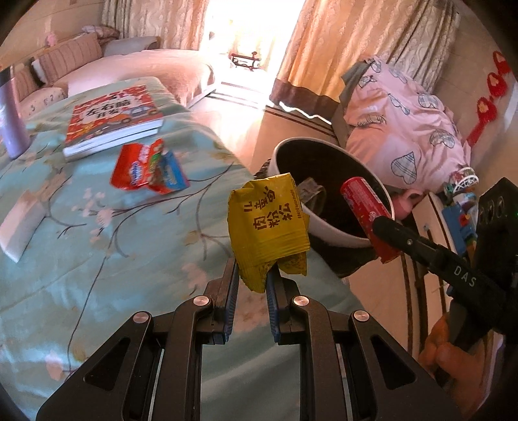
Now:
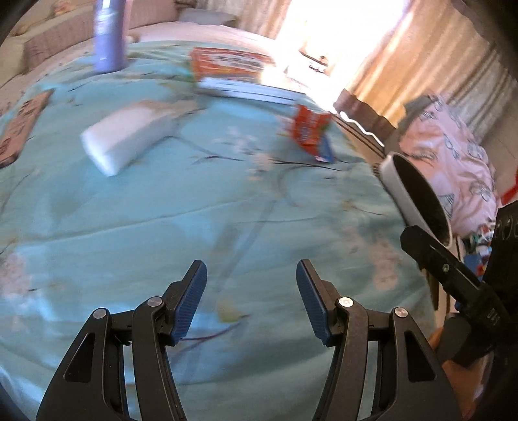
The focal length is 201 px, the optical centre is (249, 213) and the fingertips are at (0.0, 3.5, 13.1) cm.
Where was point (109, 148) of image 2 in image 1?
[7, 244]
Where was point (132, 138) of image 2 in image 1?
[16, 233]
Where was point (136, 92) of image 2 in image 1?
[29, 177]
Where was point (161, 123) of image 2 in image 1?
[31, 213]
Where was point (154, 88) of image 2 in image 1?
[41, 168]
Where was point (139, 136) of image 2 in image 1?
[19, 230]
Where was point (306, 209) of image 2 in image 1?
[139, 257]
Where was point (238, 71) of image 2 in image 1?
[98, 124]
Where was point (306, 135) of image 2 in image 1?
[140, 174]
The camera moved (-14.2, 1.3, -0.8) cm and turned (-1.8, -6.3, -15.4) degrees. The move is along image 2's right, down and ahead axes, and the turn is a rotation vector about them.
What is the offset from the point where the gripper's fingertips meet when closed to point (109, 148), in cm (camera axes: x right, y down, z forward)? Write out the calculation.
Same point in image 1: (7, 244)
Lens distortion: too large to triangulate
Depth by eye ≈ 12.0 cm
Right of the camera ≈ -10.7 cm
Down from the camera ≈ -5.0 cm
Offset = (right, down, depth) − fingertips = (-10.7, -5.0, 12.0) − (0.0, 3.5, 13.1) = (-10.7, -8.5, -1.1) cm
Between the fingers? no
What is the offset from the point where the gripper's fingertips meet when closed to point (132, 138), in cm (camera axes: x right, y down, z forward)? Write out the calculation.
Same point in image 1: (16, 233)
Lens distortion: too large to triangulate
Depth by eye ≈ 13.6 cm
Right of the camera ≈ -9.6 cm
Down from the camera ≈ -6.1 cm
Offset = (right, down, depth) − fingertips = (-9.6, -6.1, 13.6) − (0.0, 3.5, 13.1) = (-9.6, -9.6, 0.5) cm
Between the fingers? no
